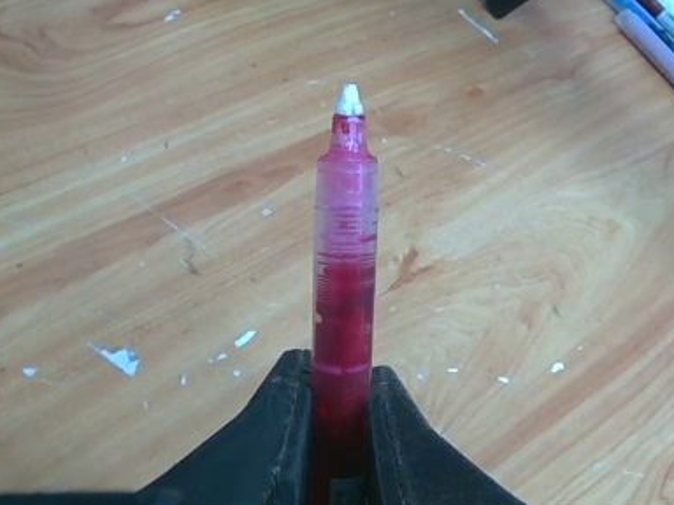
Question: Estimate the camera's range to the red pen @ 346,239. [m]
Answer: 0.112

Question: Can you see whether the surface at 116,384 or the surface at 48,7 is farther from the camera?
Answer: surface at 48,7

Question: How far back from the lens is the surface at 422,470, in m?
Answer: 0.088

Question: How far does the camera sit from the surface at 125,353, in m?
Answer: 0.247

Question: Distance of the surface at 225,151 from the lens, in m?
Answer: 0.301

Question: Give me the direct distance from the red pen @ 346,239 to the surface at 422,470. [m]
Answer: 0.037

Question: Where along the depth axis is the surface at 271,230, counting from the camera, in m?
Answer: 0.289

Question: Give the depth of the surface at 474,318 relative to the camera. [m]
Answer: 0.298

